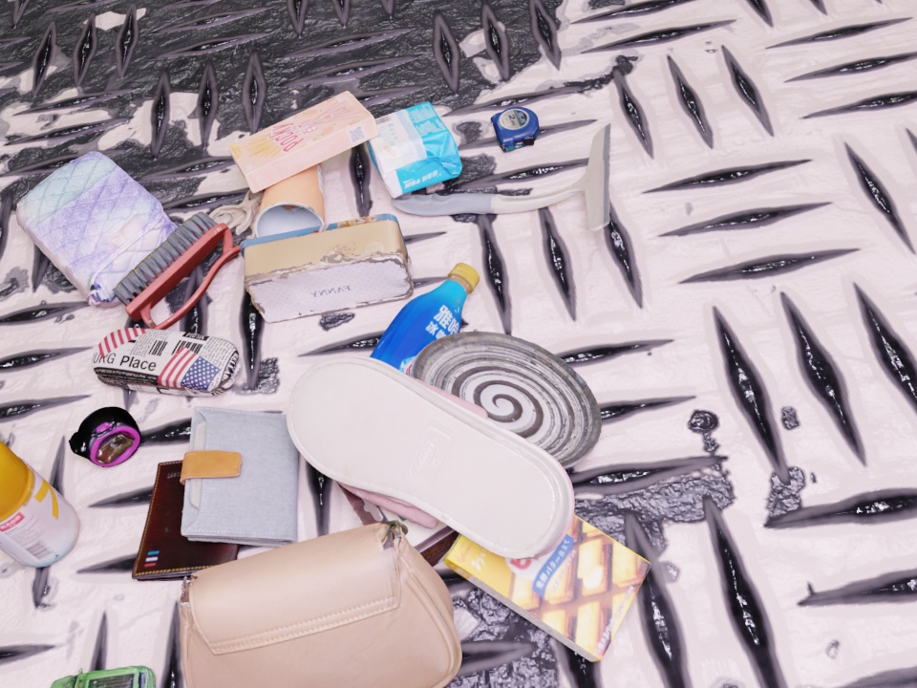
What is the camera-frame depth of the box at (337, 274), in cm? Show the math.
Edge pixels: (245, 285), (407, 253)
Physical span across the view ≈ 17.3 cm
Span in pixels = √((407 - 245)² + (285 - 253)²) = 165 px
Focal length ≈ 880 px
Distance = focal length × physical span / span in pixels = 880 × 17.3 / 165 = 92.3 cm
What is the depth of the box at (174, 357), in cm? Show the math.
Edge pixels: (93, 354), (238, 370)
Physical span across the view ≈ 15.2 cm
Span in pixels = √((238 - 93)² + (370 - 354)²) = 146 px
Distance = focal length × physical span / span in pixels = 880 × 15.2 / 146 = 91.6 cm
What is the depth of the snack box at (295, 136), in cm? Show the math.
Edge pixels: (240, 169), (368, 110)
Physical span across the view ≈ 16.0 cm
Span in pixels = √((368 - 240)² + (169 - 110)²) = 141 px
Distance = focal length × physical span / span in pixels = 880 × 16.0 / 141 = 99.9 cm
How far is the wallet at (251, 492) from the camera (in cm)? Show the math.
Edge pixels: (239, 410), (240, 544)
Physical span across the view ≈ 12.2 cm
Span in pixels = √((240 - 239)² + (544 - 410)²) = 134 px
Distance = focal length × physical span / span in pixels = 880 × 12.2 / 134 = 80.1 cm
